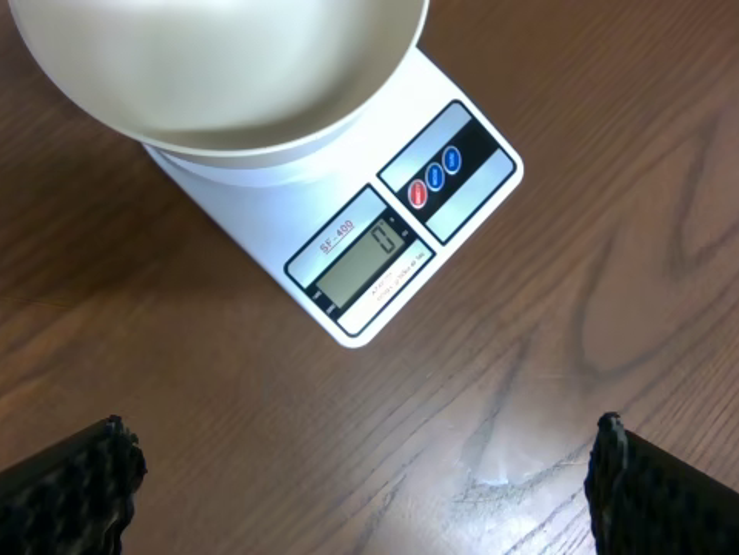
1. how far apart point (14, 232) and point (608, 137)
Report lengths in cm.
approximately 35.9 cm
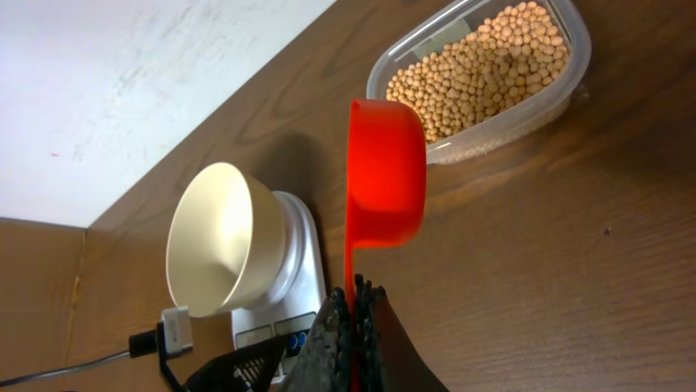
2. how far apart point (451, 182) and point (384, 84)
Report lengths in cm.
approximately 10.9 cm
